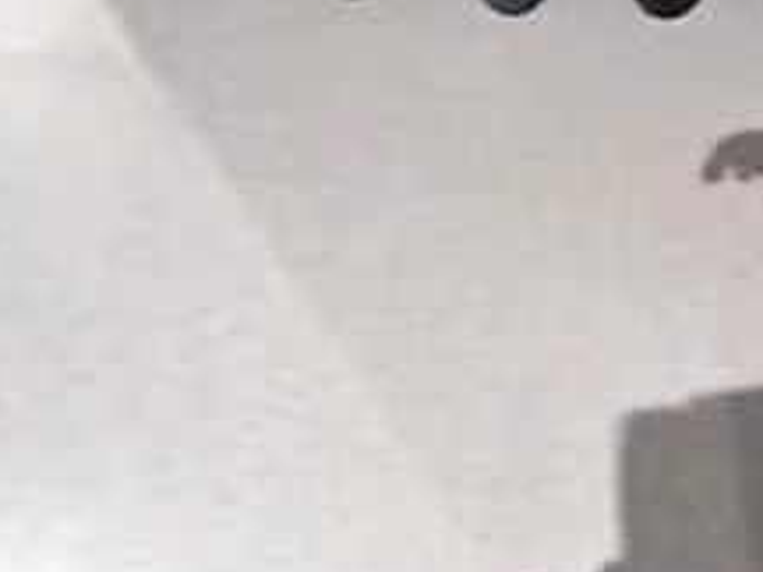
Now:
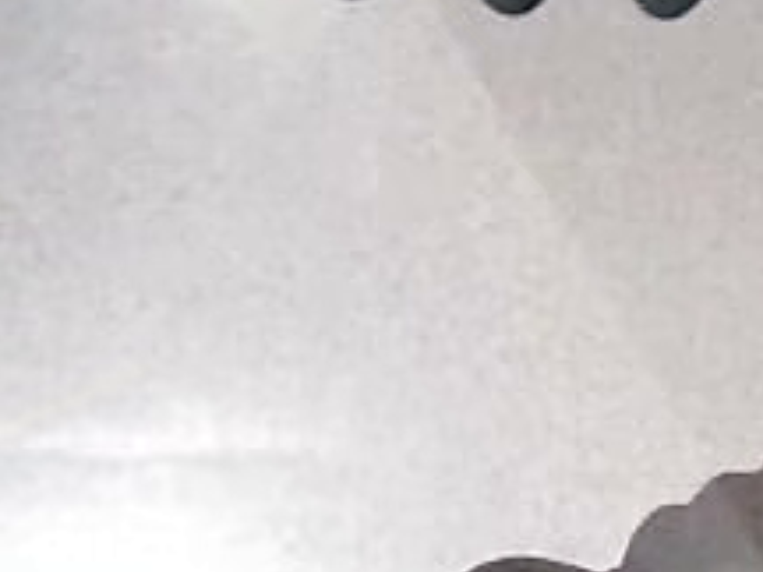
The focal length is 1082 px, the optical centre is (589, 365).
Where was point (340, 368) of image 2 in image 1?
[63, 507]
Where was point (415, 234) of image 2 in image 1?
[146, 346]
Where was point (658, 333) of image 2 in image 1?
[431, 432]
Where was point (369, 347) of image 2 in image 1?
[96, 479]
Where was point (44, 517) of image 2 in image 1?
out of view
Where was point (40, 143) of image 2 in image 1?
out of view
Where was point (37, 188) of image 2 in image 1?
out of view
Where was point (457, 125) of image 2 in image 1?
[190, 222]
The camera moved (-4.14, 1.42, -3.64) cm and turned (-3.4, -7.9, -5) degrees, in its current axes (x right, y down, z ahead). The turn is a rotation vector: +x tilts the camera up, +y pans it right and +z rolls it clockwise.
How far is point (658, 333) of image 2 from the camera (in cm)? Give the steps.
In image 1: (431, 432)
Lens distortion: small
Corrected for the turn = (431, 432) rotated by (3.4, 7.9, 5) degrees = (579, 360)
Shift in x = 579 - 658 = -79 px
Pixels from centre = 579 - 589 = -10 px
Depth = (focal length * move right - pixels from centre * move ahead) / shift = (1082 * (-4.14) - (-10) * (-3.64)) / (-79) = (-4479.48 - 36.4) / (-79) = -4515.88 / (-79) = 57.2 cm
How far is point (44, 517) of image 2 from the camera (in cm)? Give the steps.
In image 1: out of view, so can't triangulate
Depth by eye ~ 53.5 cm
